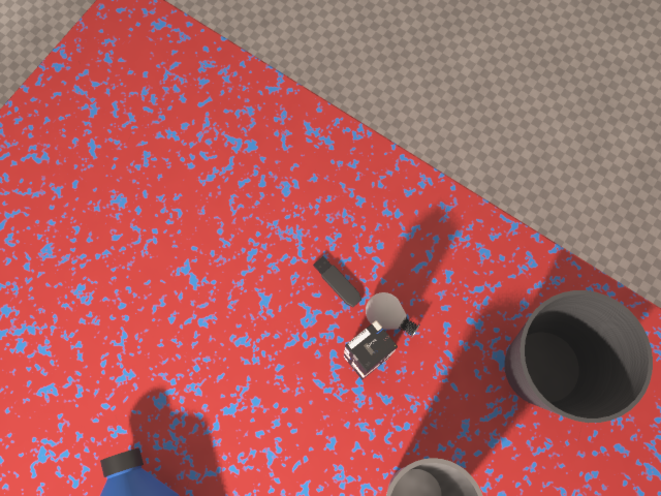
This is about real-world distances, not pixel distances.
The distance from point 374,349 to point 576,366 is 19.5 cm.
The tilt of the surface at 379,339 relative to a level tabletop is 0°.
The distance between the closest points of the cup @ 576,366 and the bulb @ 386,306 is 7.4 cm.
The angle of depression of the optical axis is 75°.
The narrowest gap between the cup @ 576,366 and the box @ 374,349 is 8.5 cm.
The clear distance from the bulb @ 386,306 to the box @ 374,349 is 0.7 cm.
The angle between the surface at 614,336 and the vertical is 8°.
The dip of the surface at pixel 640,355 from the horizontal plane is 82°.
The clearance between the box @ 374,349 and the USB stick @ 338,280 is 2.8 cm.
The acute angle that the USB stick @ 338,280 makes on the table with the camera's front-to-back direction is 40°.
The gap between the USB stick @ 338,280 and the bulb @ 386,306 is 0.8 cm.
